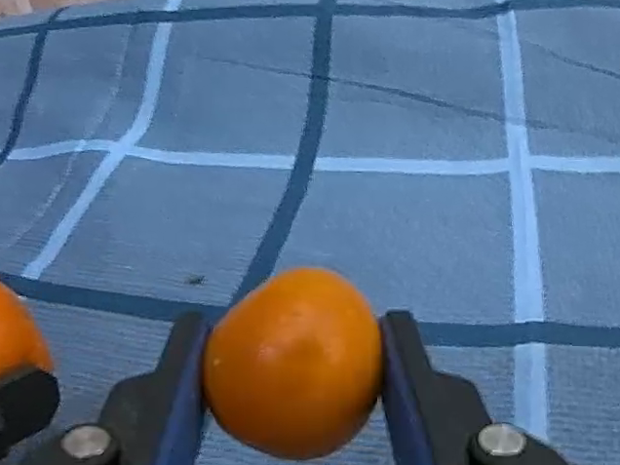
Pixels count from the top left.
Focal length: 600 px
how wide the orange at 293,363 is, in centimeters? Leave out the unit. 3.6
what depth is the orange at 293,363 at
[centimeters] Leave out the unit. 9.9
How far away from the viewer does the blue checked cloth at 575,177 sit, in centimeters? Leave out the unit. 25.0
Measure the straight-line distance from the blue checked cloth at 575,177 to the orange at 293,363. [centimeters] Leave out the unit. 20.2
